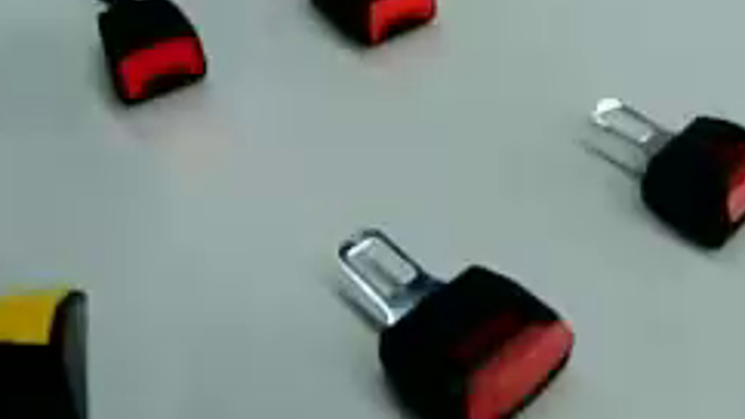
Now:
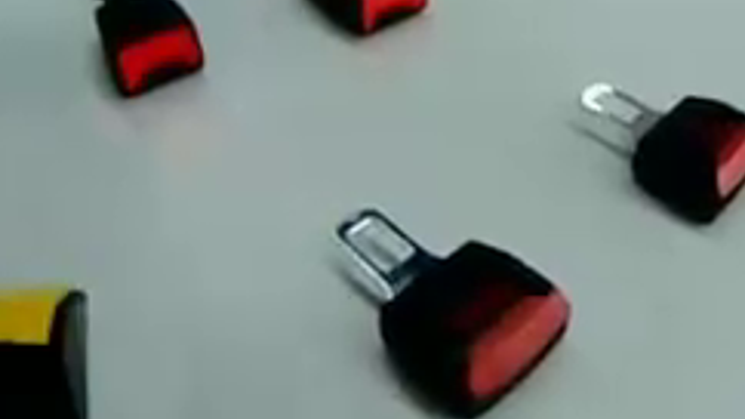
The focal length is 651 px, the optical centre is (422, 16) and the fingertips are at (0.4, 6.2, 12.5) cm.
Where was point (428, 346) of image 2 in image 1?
[428, 376]
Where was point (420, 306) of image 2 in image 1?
[421, 332]
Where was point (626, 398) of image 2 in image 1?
out of view
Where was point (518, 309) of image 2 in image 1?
[520, 338]
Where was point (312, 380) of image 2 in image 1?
[310, 401]
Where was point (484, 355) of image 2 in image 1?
[485, 385]
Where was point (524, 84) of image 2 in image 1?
[533, 97]
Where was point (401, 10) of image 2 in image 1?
[409, 21]
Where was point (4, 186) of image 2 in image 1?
[3, 194]
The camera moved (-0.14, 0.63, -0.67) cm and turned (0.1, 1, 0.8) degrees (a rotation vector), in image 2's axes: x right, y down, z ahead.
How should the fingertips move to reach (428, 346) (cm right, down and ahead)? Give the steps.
In image 1: (428, 376)
Lens distortion: too large to triangulate
Estimated depth: about 17.6 cm
Right of the camera: about 0.2 cm
Down from the camera: about 9.8 cm
From the fingertips = (right, down, depth) - fingertips = (0.2, 9.8, 17.6) - (0.4, 6.2, 12.5) = (-0.2, 3.6, 5.1) cm
Would closing now pinch that exact spot? no
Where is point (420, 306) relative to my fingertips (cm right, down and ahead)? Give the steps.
In image 1: (421, 332)
Lens distortion: too large to triangulate
Estimated depth: about 18.6 cm
Right of the camera: about -0.1 cm
Down from the camera: about 8.9 cm
From the fingertips = (right, down, depth) - fingertips = (-0.1, 8.9, 18.6) - (0.4, 6.2, 12.5) = (-0.5, 2.7, 6.1) cm
Would closing now pinch that exact spot? no
